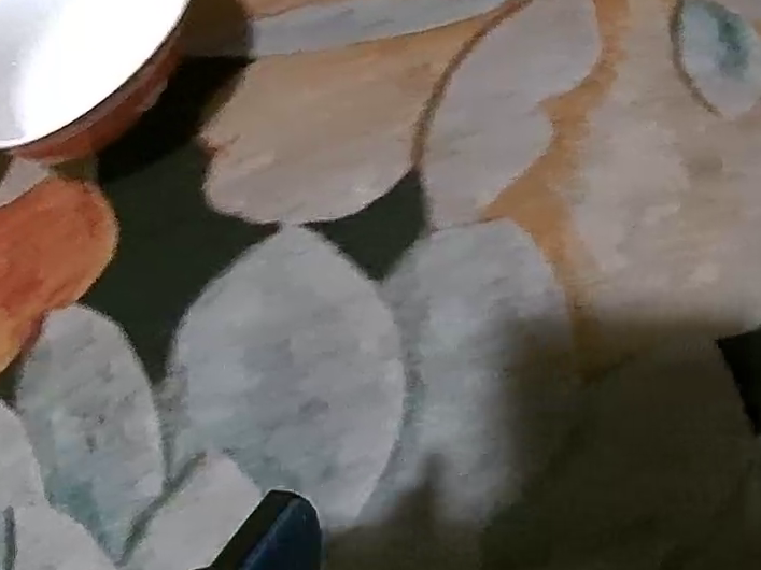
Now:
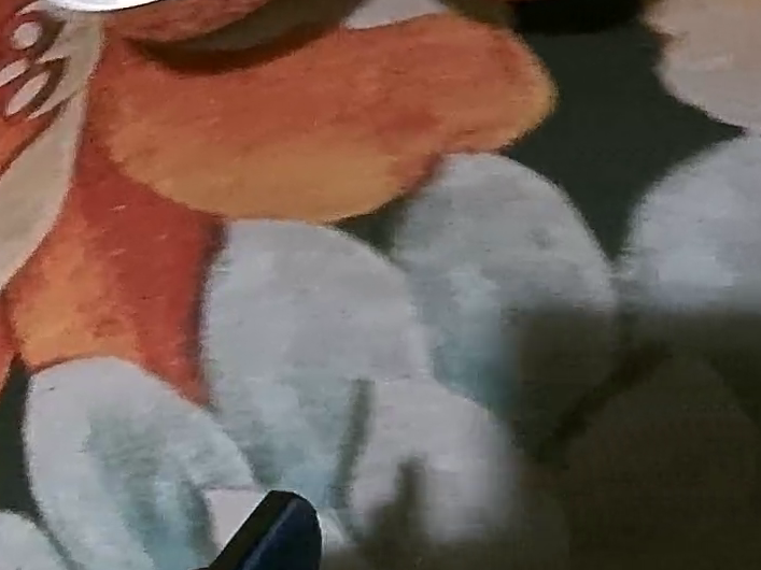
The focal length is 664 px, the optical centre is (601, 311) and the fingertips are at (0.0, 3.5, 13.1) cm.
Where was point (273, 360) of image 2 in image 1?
out of view
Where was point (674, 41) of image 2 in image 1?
[221, 151]
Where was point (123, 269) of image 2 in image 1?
out of view
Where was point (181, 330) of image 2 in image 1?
out of view
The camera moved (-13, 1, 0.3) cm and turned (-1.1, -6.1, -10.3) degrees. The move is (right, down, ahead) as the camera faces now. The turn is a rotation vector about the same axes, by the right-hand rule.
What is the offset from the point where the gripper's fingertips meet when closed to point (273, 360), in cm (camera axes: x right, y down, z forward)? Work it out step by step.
Match in image 1: out of view, so can't triangulate
Depth by eye ≈ 16.6 cm
Right of the camera ≈ -9.0 cm
Down from the camera ≈ 1.3 cm
Offset = (right, down, depth) - fingertips = (-9.0, 1.3, 16.6) - (0.0, 3.5, 13.1) = (-9.0, -2.2, 3.5) cm
Between the fingers? no
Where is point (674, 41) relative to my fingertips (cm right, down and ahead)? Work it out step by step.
Match in image 1: (221, 151)
Lens distortion: too large to triangulate
Depth by eye ≈ 22.3 cm
Right of the camera ≈ 2.6 cm
Down from the camera ≈ -9.7 cm
Offset = (right, down, depth) - fingertips = (2.6, -9.7, 22.3) - (0.0, 3.5, 13.1) = (2.6, -13.2, 9.2) cm
Between the fingers? no
